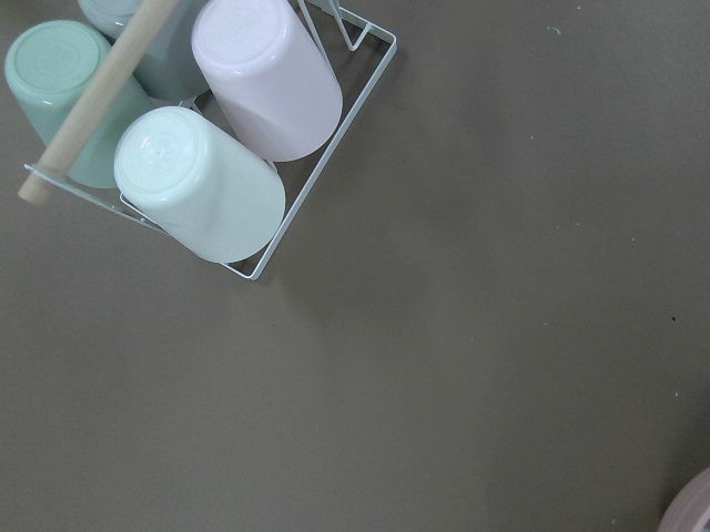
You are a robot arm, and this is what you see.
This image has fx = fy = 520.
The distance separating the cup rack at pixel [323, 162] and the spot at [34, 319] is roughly 27.0 cm.
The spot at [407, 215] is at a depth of 40.5 cm.
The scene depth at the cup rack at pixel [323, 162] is 41.2 cm.
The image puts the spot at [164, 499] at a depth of 39.5 cm.
